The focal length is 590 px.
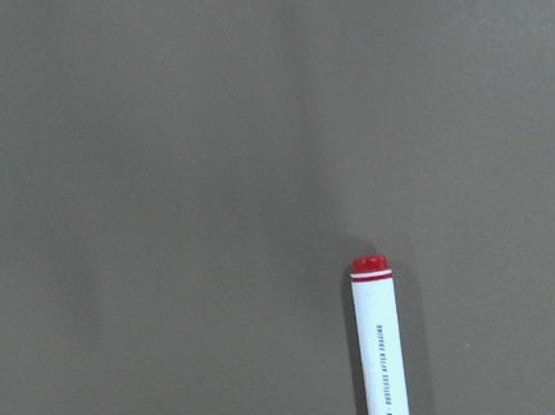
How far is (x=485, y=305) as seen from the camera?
22.7cm

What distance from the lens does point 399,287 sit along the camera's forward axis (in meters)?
0.230

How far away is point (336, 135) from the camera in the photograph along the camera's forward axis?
0.766 ft

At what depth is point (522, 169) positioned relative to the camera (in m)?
0.227

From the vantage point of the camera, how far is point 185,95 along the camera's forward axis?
9.38 inches

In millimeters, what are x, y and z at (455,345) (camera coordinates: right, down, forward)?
(69, 54, 228)

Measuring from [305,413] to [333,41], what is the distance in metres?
0.146

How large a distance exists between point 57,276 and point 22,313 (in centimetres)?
2.0

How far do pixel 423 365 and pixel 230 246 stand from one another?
0.089 meters

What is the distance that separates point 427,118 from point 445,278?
0.063 meters

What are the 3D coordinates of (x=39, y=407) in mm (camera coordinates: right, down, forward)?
(-93, 79, 239)

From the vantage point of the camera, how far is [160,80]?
23.9 centimetres

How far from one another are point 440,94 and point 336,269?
0.263 ft

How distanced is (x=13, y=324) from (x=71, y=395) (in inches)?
1.41

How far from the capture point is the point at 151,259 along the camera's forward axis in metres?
0.238

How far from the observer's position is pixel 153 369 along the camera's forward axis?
0.775 ft

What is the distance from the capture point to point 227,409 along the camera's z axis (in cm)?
23.4

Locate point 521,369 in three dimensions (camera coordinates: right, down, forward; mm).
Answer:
(95, 63, 225)
